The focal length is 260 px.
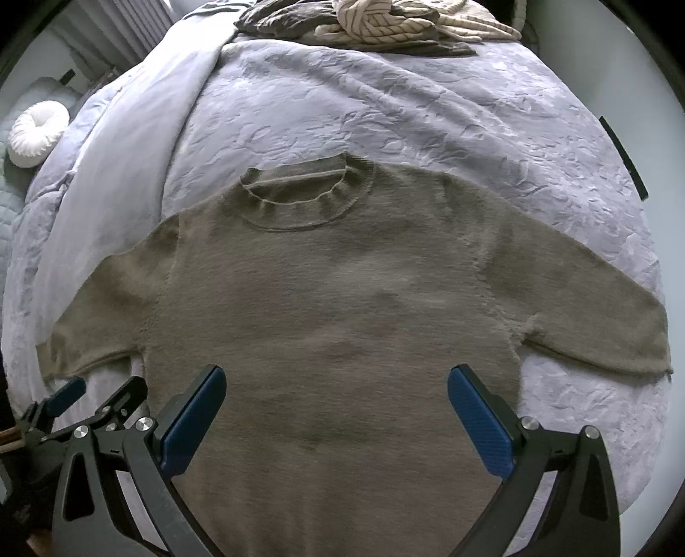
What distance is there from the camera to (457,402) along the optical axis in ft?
0.324

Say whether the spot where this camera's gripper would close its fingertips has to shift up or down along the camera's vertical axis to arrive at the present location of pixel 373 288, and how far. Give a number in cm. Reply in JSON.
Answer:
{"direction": "up", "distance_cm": 4.2}

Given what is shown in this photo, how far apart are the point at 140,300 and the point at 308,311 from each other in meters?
0.221

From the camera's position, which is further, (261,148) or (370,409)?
(261,148)

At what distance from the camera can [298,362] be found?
0.742 feet

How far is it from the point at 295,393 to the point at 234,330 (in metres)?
0.084

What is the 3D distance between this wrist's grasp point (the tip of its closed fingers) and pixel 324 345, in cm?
9.9

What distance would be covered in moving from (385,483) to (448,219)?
0.850 ft

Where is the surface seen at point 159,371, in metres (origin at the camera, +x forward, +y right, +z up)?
(0.239, -0.201, -0.088)

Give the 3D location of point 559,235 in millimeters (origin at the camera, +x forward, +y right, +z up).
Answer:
(219, 256, 68)

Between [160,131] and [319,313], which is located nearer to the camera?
[319,313]

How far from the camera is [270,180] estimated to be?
0.272 metres

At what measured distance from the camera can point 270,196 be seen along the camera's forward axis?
10.69 inches

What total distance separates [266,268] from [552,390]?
32.4 centimetres

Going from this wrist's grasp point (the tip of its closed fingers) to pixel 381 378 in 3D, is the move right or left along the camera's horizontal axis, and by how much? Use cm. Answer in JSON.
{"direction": "right", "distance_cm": 3.7}

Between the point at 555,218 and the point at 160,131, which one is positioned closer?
the point at 555,218

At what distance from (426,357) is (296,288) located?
13.3 cm

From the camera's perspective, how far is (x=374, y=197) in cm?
26.0

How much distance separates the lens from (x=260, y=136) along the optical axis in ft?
0.988

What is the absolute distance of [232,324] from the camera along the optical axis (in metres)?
0.242

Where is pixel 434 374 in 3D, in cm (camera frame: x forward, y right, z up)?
(21.1, 8.4, -7.0)

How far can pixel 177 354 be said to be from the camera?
0.241 meters

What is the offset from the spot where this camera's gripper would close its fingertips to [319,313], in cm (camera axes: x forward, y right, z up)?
(10.6, -1.7, 1.9)

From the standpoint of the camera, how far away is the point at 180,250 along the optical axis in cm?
27.2

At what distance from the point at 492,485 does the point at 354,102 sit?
1.543 feet
